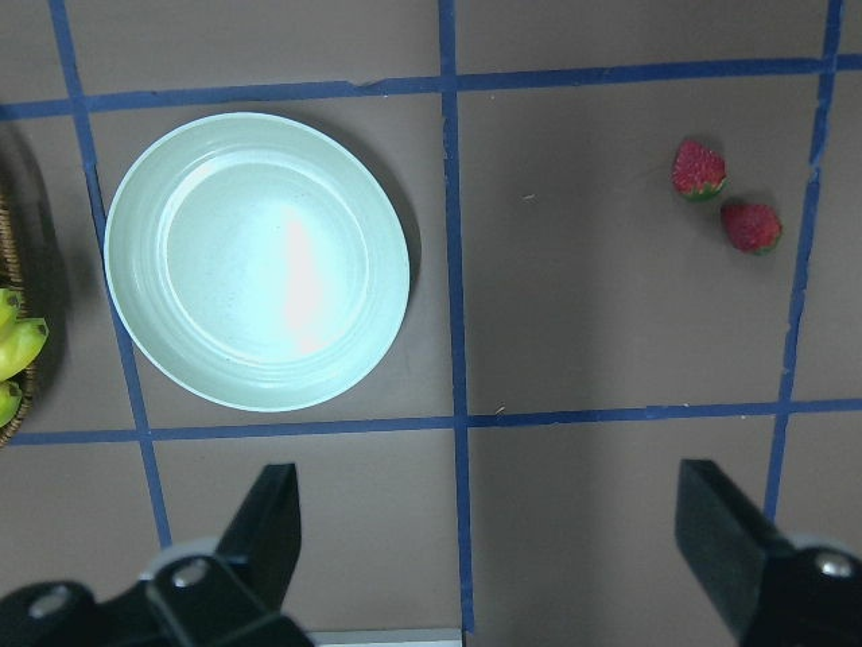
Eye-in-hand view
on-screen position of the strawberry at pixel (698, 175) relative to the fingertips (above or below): Above.
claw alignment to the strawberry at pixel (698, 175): 141 millimetres to the right / 79 millimetres up.
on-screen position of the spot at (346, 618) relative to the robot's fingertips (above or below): Below.
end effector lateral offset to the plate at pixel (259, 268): 143 millimetres to the left.
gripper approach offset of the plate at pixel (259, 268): 277 millimetres.
